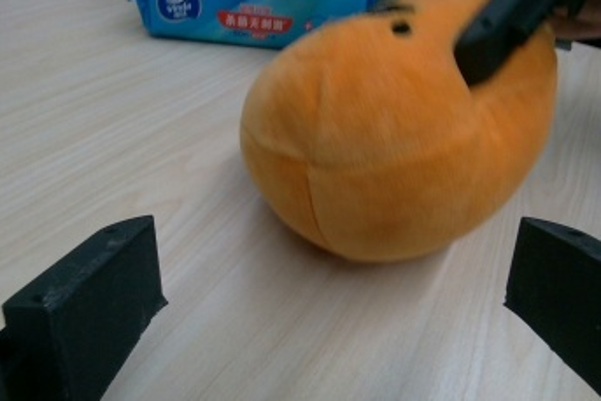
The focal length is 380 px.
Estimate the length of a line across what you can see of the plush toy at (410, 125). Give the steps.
Real size ≈ 12.8 cm
Edges: (255, 185), (557, 70)
Size in the image = √((557 − 255)² + (185 − 70)²) = 323 px
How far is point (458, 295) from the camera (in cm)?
17.0
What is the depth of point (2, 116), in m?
0.230
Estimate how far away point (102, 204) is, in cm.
18.7
